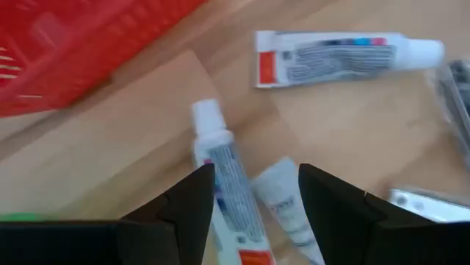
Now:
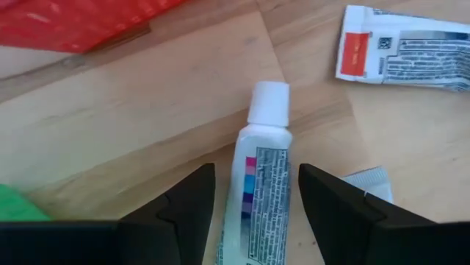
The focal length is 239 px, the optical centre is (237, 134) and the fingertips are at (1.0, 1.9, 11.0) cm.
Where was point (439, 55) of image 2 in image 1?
[325, 57]
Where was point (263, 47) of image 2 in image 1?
[200, 75]
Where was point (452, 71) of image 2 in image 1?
[338, 67]
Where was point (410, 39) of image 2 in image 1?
[301, 50]
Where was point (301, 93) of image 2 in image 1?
[236, 103]
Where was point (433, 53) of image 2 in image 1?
[320, 57]
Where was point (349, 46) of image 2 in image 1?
[263, 61]
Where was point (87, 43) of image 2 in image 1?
[67, 99]
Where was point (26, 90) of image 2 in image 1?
[28, 143]
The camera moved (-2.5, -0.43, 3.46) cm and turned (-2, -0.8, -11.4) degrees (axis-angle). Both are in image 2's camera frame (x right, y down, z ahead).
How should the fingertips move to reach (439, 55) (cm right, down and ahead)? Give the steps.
Match in image 1: (325, 57)
Lens distortion: small
Without the rotation = (325, 57) rotated by (2, 0.8, 11.4) degrees = (344, 67)
Disparity in x = 344 − 439 = -95 px
Pixels from centre = 344 − 237 = 107 px
Depth = (focal length × move right − pixels from centre × move ahead) / disparity = (239 × (-2.5) − 107 × 3.46) / (-95) = (-597.5 − 370.22) / (-95) = -967.72 / (-95) = 10.2 cm
Right of the camera ≈ 8.8 cm
Down from the camera ≈ -3.4 cm
Offset = (right, down, depth) − fingertips = (8.8, -3.4, 10.2) − (1.0, 1.9, 11.0) = (7.8, -5.3, -0.8) cm
Would the fingertips close on that exact spot? no
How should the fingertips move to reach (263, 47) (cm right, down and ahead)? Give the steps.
Match in image 1: (200, 75)
Lens distortion: small
Without the rotation = (200, 75) rotated by (2, 0.8, 11.4) degrees = (216, 60)
Disparity in x = 216 − 263 = -47 px
Pixels from centre = 216 − 237 = -21 px
Depth = (focal length × move right − pixels from centre × move ahead) / disparity = (239 × (-2.5) − (-21) × 3.46) / (-47) = (-597.5 − (-72.66)) / (-47) = -524.84 / (-47) = 11.2 cm
Right of the camera = (x − centre x) × depth / focal length = (263 − 237) × 11.2 / 239 = 1.2 cm
Down from the camera = (y − centre y) × depth / focal length = (47 − 134) × 11.2 / 239 = -4.1 cm
Offset = (right, down, depth) − fingertips = (1.2, -4.1, 11.2) − (1.0, 1.9, 11.0) = (0.2, -6.0, 0.2) cm
Would the fingertips close on that exact spot? no
